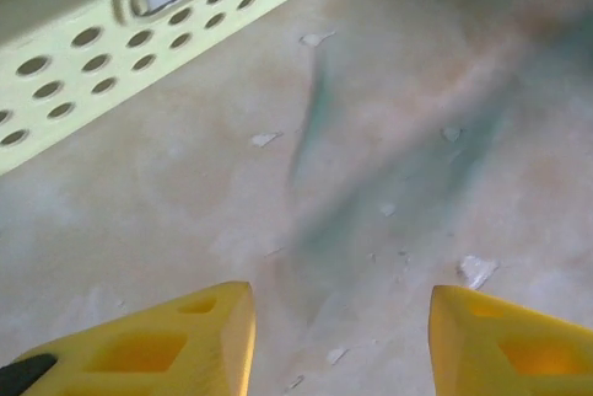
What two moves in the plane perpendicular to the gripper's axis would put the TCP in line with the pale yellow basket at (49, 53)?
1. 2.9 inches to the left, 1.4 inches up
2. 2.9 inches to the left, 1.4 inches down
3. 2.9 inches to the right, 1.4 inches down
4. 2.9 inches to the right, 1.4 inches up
1
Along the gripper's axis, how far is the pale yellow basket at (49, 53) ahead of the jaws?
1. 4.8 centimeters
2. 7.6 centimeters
1
